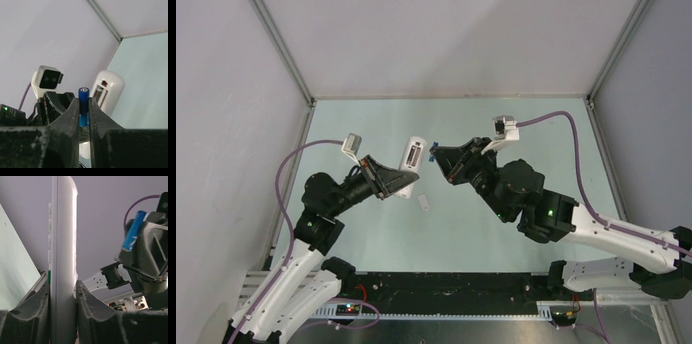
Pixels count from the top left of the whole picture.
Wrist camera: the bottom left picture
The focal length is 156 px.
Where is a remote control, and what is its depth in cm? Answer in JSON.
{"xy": [62, 244], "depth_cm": 10.4}
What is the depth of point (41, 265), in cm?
89.7
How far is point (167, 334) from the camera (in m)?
0.031
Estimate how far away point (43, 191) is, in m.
0.775
